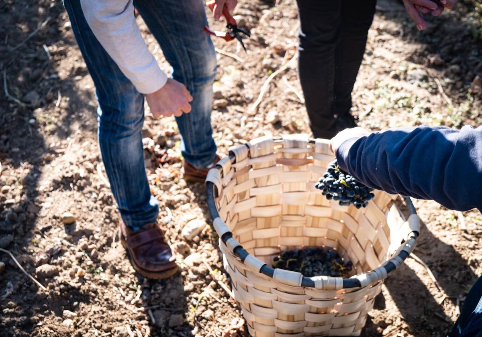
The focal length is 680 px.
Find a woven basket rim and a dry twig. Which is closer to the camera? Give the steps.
Woven basket rim: at (313, 281), depth ≈ 162.2 cm
Dry twig: at (269, 80), depth ≈ 268.6 cm
Depths: 162.2 < 268.6
Answer: woven basket rim
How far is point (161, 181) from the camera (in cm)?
233.5
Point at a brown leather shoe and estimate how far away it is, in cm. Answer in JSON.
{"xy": [149, 251], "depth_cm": 203.5}
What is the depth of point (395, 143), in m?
1.480
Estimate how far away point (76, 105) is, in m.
2.588
